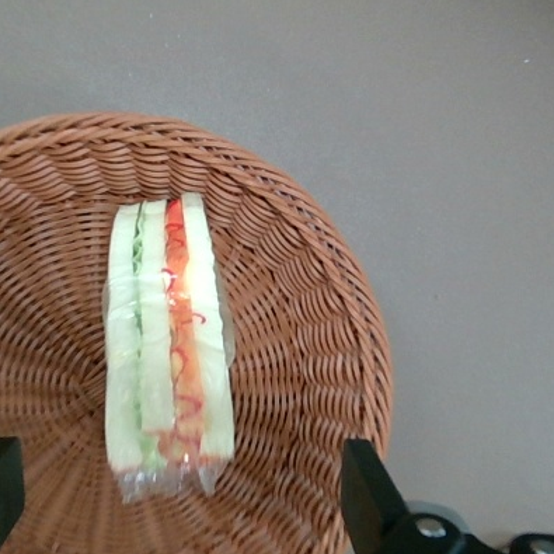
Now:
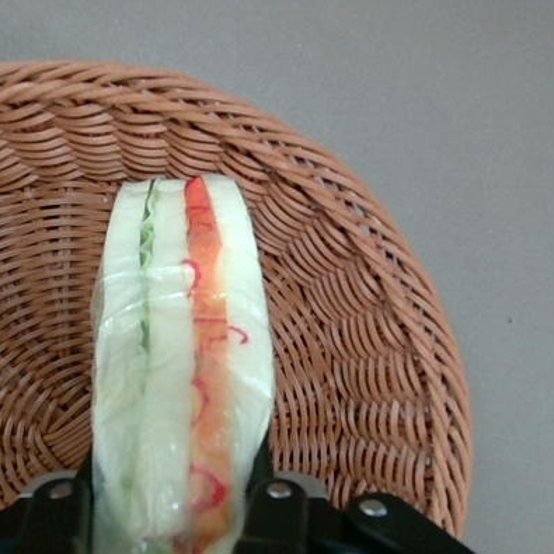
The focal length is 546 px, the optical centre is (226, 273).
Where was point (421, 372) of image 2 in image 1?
[354, 330]
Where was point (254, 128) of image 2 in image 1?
[231, 157]
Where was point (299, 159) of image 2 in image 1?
[263, 178]
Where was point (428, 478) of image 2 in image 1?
[362, 408]
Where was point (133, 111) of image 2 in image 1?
[146, 146]
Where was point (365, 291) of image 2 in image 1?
[314, 272]
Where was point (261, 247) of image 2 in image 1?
[240, 242]
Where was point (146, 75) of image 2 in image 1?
[155, 121]
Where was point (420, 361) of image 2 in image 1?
[353, 321]
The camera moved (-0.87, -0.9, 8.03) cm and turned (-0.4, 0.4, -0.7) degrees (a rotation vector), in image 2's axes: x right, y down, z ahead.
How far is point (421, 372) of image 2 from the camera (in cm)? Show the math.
Same point in image 1: (354, 330)
Lens distortion: small
With the camera's turn undone = (354, 330) rotated by (0.4, -0.4, 0.7) degrees = (349, 328)
Disparity in x = 349 - 421 = -72 px
Pixels from centre = 349 - 226 = 123 px
Depth = (focal length · move right - pixels from centre · move ahead) / disparity = (546 · (-0.87) - 123 · 8.03) / (-72) = (-475.02 - 987.69) / (-72) = -1462.71 / (-72) = 20.3 cm
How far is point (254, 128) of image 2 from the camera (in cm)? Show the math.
Same point in image 1: (231, 157)
Lens distortion: small
With the camera's turn undone = (231, 157) rotated by (0.4, -0.4, 0.7) degrees = (229, 153)
Disparity in x = 229 - 254 = -25 px
Pixels from centre = 229 - 226 = 3 px
Depth = (focal length · move right - pixels from centre · move ahead) / disparity = (546 · (-0.87) - 3 · 8.03) / (-25) = (-475.02 - 24.09) / (-25) = -499.11 / (-25) = 20.0 cm
